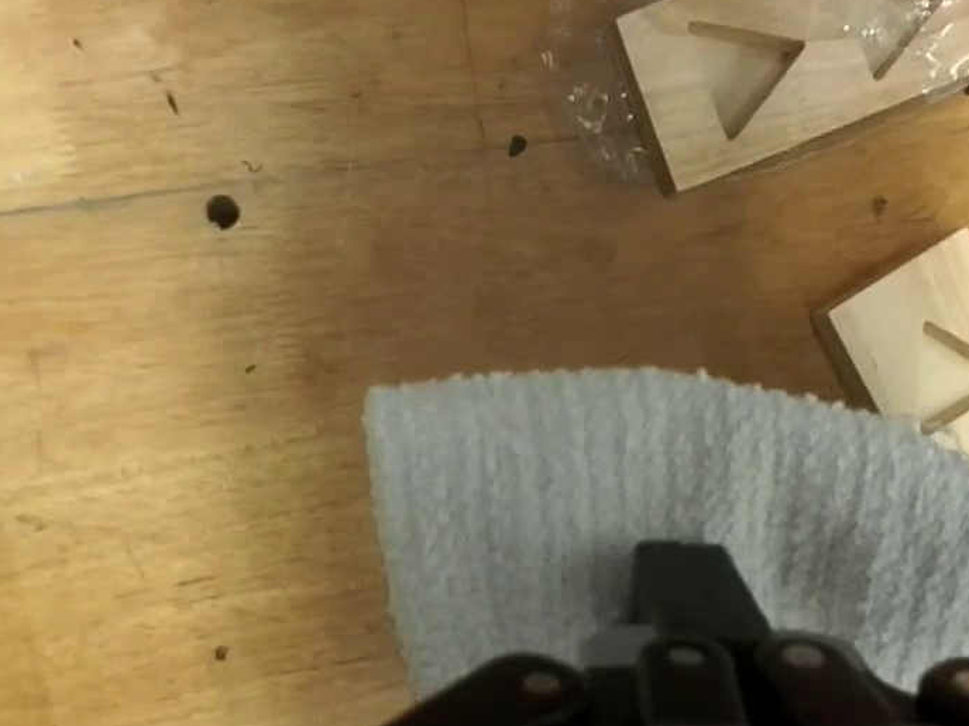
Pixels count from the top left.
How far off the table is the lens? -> 31.9 cm
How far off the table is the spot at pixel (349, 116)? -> 0.0 cm
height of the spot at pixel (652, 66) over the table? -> 1.5 cm
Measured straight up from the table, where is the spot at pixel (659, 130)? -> 1.5 cm
